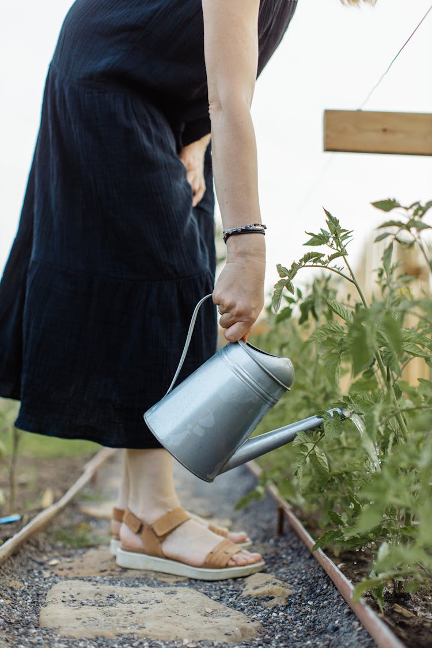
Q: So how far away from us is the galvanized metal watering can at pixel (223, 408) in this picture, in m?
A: The depth is 1.317 metres.
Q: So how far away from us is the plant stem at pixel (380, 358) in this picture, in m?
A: The depth is 1.244 metres.
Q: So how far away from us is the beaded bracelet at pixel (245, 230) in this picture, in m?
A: The depth is 1.356 metres.
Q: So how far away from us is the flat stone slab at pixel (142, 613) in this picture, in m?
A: The depth is 1.358 metres.
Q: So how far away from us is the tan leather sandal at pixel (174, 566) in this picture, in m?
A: The depth is 1.647 metres.
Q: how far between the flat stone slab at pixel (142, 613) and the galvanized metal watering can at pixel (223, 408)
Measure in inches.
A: Around 13.8 inches, point to point.
